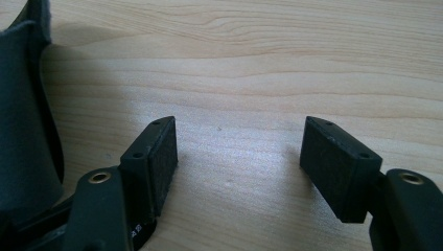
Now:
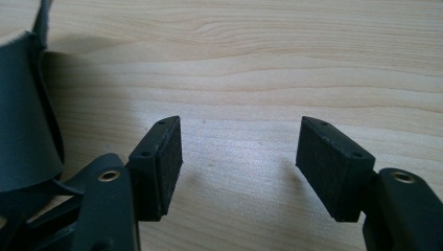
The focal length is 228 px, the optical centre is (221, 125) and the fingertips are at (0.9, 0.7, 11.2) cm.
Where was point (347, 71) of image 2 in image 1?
[372, 77]
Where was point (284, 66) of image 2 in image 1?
[305, 69]
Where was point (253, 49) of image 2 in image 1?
[270, 49]
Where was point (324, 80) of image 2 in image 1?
[348, 86]
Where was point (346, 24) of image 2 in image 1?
[367, 26]
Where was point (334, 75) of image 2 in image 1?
[359, 82]
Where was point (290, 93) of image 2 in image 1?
[313, 100]
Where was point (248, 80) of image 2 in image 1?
[266, 83]
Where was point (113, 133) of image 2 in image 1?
[115, 140]
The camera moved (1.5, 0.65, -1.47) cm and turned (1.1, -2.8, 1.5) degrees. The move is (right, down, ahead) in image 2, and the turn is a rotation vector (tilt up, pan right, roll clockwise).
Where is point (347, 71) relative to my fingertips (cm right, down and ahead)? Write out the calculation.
In image 1: (372, 77)
Lens distortion: small
With the camera's turn undone = (372, 77) rotated by (-1.1, 2.8, -1.5) degrees = (387, 76)
Shift in x = 387 − 347 = 40 px
Pixels from centre = 387 − 221 = 166 px
Depth = (focal length × move right − pixels from centre × move ahead) ÷ shift = (228 × 1.5 − 166 × (-1.47)) ÷ 40 = (342 − (-244.02)) ÷ 40 = 586.02 ÷ 40 = 14.7 cm
Right of the camera = (x − centre x) × depth ÷ focal length = (347 − 221) × 14.7 ÷ 228 = 8.1 cm
Down from the camera = (y − centre y) × depth ÷ focal length = (71 − 125) × 14.7 ÷ 228 = -3.5 cm
From the fingertips = (right, down, depth) − fingertips = (8.1, -3.5, 14.7) − (0.9, 0.7, 11.2) = (7.2, -4.2, 3.5) cm
Between the fingers? no
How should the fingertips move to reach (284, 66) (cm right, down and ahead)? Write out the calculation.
In image 1: (305, 69)
Lens distortion: small
With the camera's turn undone = (305, 69) rotated by (-1.1, 2.8, -1.5) degrees = (316, 70)
Shift in x = 316 − 284 = 32 px
Pixels from centre = 316 − 221 = 95 px
Depth = (focal length × move right − pixels from centre × move ahead) ÷ shift = (228 × 1.5 − 95 × (-1.47)) ÷ 32 = (342 − (-139.65)) ÷ 32 = 481.65 ÷ 32 = 15.1 cm
Right of the camera = (x − centre x) × depth ÷ focal length = (284 − 221) × 15.1 ÷ 228 = 4.2 cm
Down from the camera = (y − centre y) × depth ÷ focal length = (66 − 125) × 15.1 ÷ 228 = -3.9 cm
From the fingertips = (right, down, depth) − fingertips = (4.2, -3.9, 15.1) − (0.9, 0.7, 11.2) = (3.3, -4.6, 3.9) cm
Between the fingers? no
